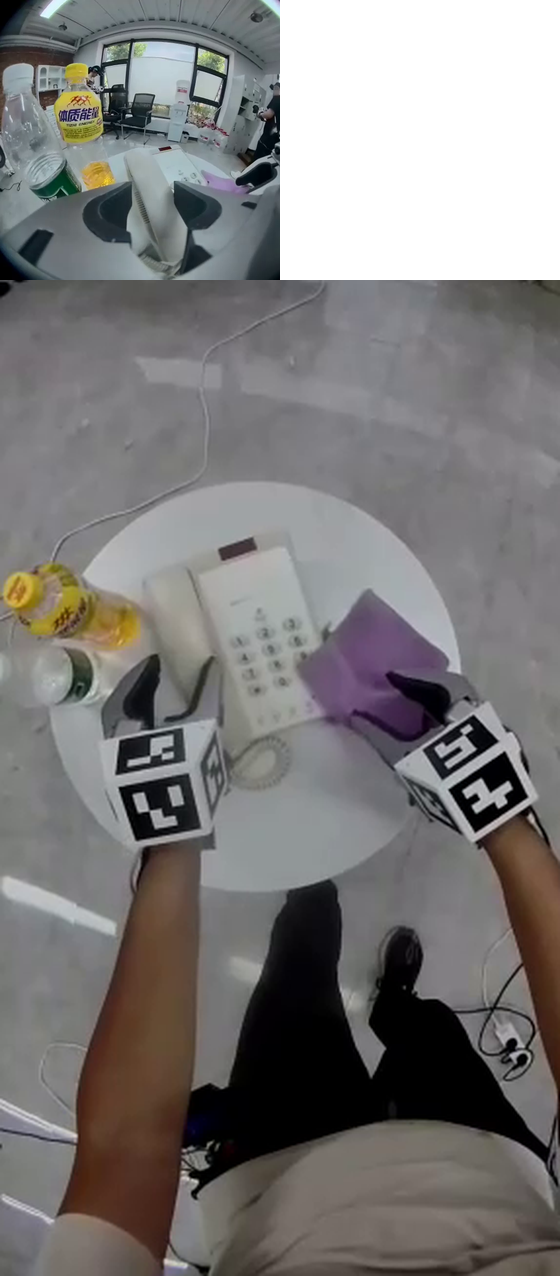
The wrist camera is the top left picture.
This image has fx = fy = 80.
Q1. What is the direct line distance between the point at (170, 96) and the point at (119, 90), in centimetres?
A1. Looks like 129.8 centimetres.

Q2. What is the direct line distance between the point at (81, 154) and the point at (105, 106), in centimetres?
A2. Looks like 299.2 centimetres.

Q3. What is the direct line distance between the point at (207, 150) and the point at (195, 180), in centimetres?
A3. Looks like 194.6 centimetres.

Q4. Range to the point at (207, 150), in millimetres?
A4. About 1487 millimetres from the camera.

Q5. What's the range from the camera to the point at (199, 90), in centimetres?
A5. 160.4 centimetres, roughly.

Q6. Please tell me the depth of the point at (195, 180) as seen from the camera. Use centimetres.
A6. It's roughly 14.4 centimetres from the lens.

